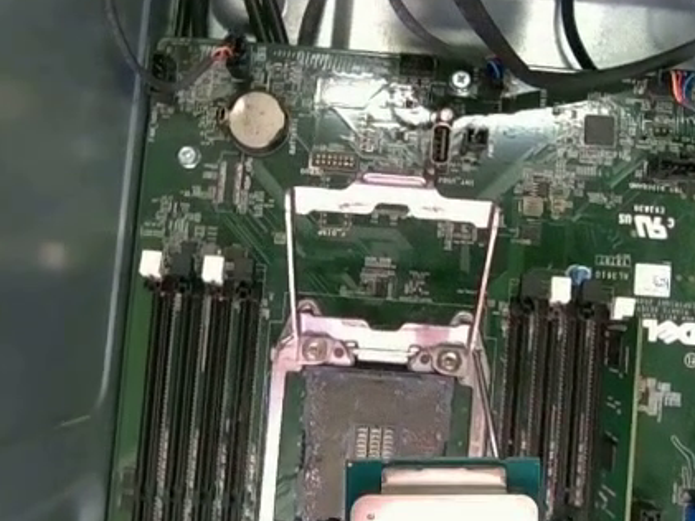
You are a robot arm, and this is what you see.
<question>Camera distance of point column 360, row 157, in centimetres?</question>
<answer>roughly 24 centimetres</answer>
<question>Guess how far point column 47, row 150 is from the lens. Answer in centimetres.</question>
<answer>roughly 18 centimetres</answer>
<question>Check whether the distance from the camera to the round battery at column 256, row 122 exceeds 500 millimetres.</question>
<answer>no</answer>
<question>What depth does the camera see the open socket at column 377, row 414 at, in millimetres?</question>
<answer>roughly 226 millimetres</answer>
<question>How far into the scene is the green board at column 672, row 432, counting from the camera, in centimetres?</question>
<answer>roughly 22 centimetres</answer>
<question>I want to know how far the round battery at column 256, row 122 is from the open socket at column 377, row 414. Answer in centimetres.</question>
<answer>roughly 11 centimetres</answer>
